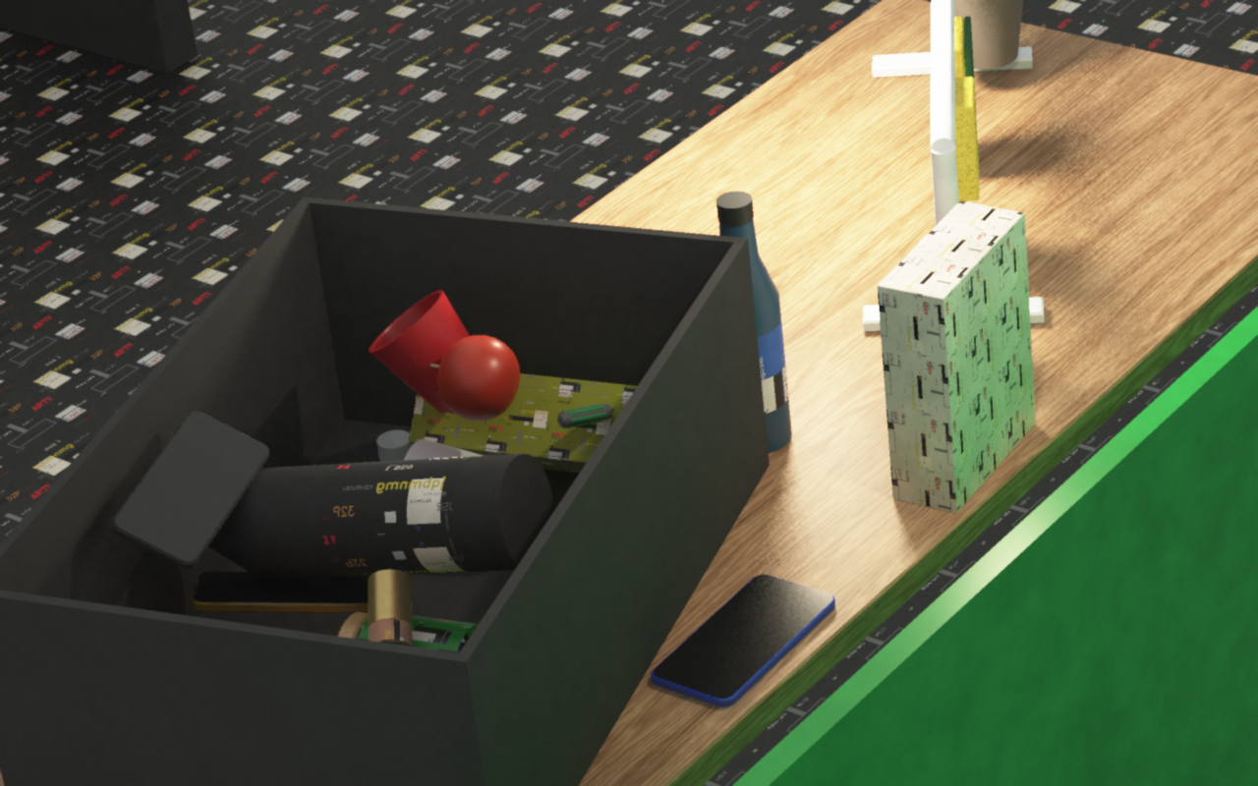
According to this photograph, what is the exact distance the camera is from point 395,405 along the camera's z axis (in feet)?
10.492

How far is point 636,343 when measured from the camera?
3071 mm

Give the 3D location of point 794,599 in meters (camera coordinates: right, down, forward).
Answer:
(0.131, 0.164, 2.912)

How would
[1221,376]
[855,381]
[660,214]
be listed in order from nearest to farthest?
[1221,376] < [855,381] < [660,214]

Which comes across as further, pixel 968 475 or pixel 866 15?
pixel 866 15

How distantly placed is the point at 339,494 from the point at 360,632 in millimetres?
106

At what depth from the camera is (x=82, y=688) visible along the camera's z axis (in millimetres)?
2662

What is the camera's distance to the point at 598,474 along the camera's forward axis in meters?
2.719

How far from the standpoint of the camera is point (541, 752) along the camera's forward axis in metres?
2.667

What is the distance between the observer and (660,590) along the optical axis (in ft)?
9.435

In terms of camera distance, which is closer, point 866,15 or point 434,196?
point 866,15

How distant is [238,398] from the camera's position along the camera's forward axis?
302.7 centimetres

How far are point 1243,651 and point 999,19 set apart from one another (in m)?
0.930

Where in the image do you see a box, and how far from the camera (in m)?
[957, 356], 2.948 m

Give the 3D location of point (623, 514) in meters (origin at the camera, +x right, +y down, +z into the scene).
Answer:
(-0.004, 0.092, 2.779)

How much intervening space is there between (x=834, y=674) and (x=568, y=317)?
123.3 cm

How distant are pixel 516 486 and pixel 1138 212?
2.873 ft

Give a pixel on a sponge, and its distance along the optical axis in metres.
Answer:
[966, 140], 3.286 metres

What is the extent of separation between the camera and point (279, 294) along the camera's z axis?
3.079m
